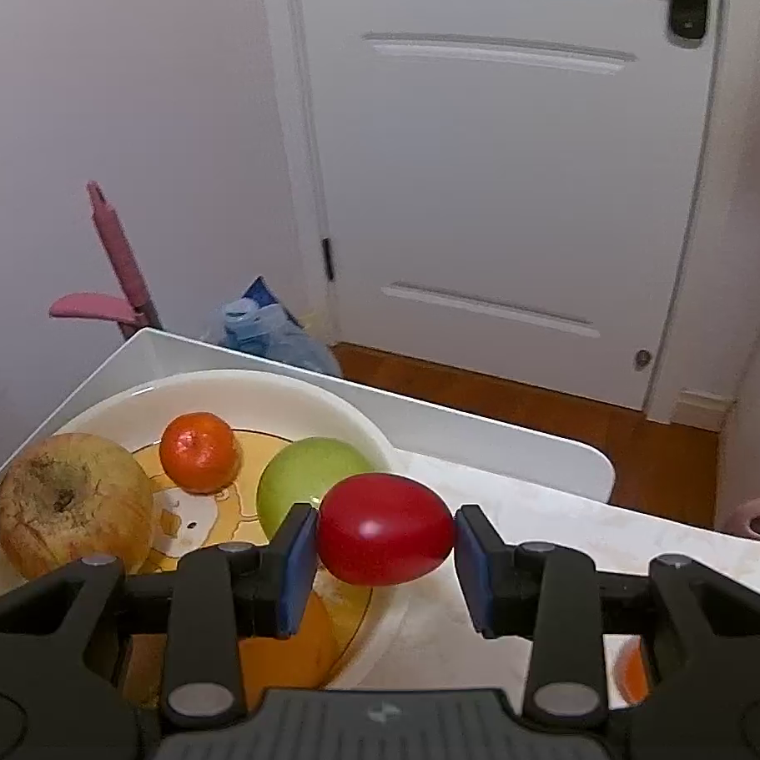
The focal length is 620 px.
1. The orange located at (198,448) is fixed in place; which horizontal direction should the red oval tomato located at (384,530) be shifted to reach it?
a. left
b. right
a. left
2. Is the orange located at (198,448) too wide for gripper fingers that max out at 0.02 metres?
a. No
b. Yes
b. Yes
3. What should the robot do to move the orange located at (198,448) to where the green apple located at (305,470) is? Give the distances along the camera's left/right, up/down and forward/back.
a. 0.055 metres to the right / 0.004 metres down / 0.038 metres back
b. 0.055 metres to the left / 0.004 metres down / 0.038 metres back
a. 0.055 metres to the right / 0.004 metres down / 0.038 metres back
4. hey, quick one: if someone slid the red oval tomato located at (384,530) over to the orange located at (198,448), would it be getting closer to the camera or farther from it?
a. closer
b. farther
b. farther
